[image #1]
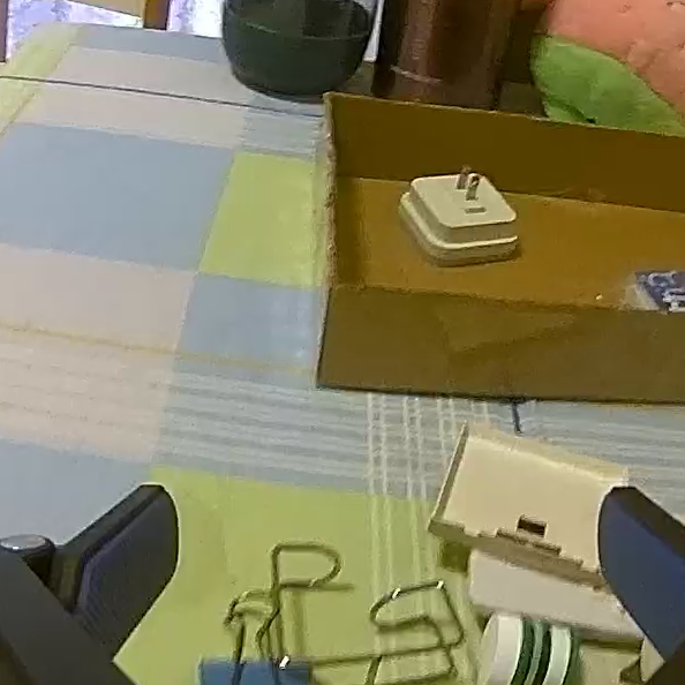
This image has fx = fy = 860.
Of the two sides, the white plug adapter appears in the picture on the right.
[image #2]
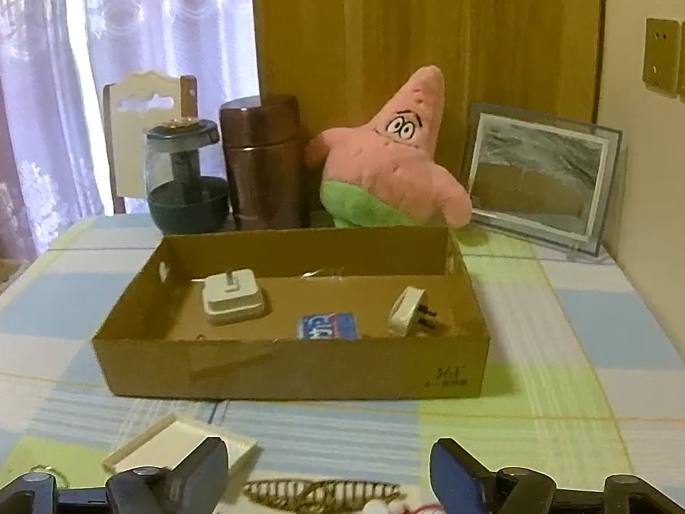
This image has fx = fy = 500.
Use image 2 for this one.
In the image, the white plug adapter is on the left.
